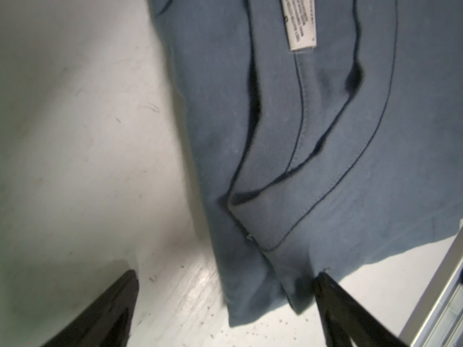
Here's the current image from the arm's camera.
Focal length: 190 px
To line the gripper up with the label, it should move 3.0 cm right and 10.1 cm up.
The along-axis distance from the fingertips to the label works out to 4.3 cm.
